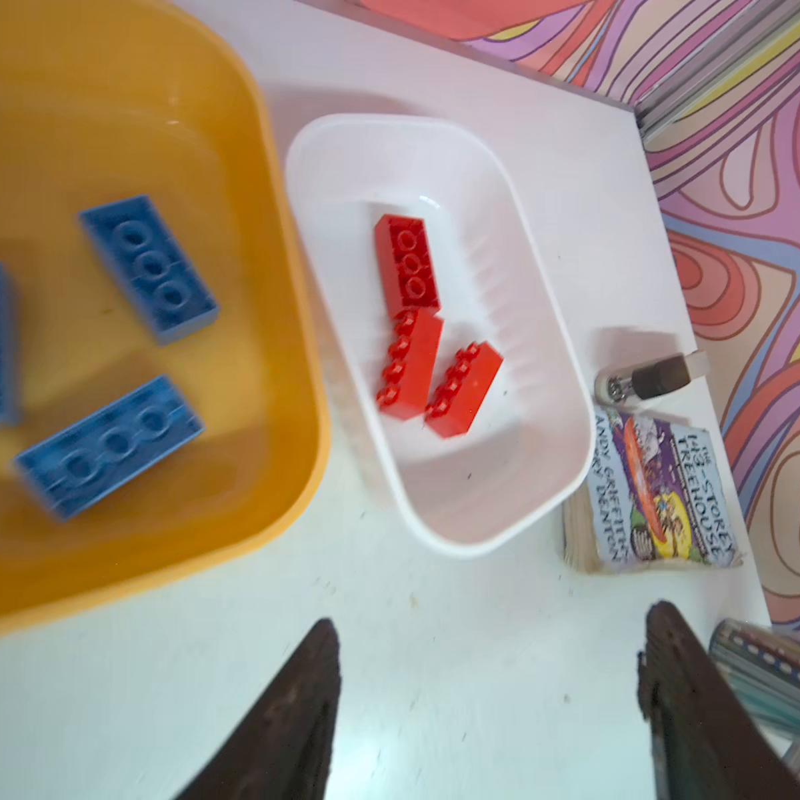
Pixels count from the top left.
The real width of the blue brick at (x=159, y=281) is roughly 3.3 centimeters.
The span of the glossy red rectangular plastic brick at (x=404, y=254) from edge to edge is 3.8 centimeters.
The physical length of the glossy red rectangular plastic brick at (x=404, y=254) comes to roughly 6.1 centimeters.
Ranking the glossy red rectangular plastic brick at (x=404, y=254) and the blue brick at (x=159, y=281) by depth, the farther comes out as the glossy red rectangular plastic brick.
